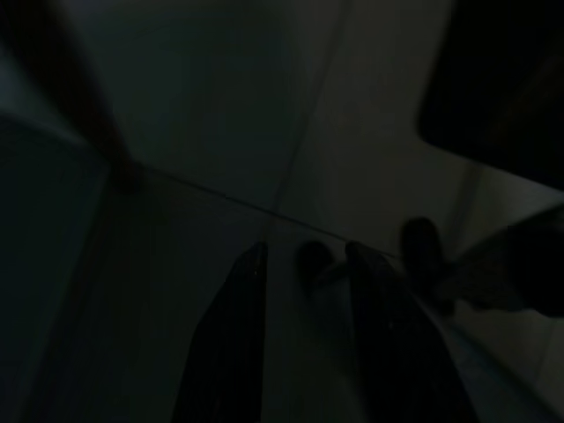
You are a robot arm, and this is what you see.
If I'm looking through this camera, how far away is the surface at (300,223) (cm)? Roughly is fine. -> 62 centimeters.
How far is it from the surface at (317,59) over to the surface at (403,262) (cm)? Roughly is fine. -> 40 centimeters.
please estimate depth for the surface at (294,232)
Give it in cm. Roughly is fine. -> 62 centimeters.
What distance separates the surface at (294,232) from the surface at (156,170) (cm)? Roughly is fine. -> 26 centimeters.
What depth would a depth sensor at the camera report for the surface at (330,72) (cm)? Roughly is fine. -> 63 centimeters.
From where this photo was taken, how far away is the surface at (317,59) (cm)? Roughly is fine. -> 63 centimeters.
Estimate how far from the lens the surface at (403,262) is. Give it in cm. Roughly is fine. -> 63 centimeters.
